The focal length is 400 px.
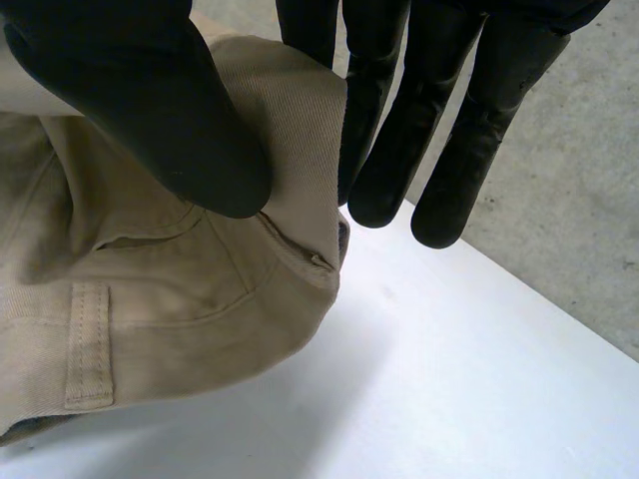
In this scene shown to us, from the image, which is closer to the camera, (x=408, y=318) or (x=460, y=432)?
(x=460, y=432)

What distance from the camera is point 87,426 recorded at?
0.156 m

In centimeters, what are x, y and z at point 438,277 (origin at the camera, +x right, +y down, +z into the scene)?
(14.1, 4.8, 45.1)

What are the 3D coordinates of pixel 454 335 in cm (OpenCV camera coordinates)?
(12.4, 8.9, 35.0)

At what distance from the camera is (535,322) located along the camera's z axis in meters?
0.484

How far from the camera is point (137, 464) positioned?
0.152 metres

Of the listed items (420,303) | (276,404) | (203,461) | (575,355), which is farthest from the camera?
(575,355)

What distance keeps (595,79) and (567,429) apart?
46.8 centimetres

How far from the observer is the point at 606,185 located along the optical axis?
548 millimetres

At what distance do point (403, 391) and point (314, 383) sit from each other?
0.216 feet

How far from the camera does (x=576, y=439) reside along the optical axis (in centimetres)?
30.6

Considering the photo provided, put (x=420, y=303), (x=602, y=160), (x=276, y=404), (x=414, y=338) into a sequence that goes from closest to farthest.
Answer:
(x=276, y=404) < (x=414, y=338) < (x=420, y=303) < (x=602, y=160)

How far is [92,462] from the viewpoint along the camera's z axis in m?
0.146

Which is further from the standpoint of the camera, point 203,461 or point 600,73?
point 600,73

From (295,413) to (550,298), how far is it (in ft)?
1.804

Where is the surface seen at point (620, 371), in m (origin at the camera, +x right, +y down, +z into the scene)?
(0.387, 0.172, 0.495)

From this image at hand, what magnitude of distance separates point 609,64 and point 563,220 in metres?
0.216

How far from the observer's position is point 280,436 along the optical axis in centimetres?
19.0

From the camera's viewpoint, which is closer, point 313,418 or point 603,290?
point 313,418

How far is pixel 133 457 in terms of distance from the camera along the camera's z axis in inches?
6.05

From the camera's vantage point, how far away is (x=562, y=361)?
0.420 meters

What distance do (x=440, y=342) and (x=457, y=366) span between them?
25 mm

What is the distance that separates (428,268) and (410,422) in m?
0.245
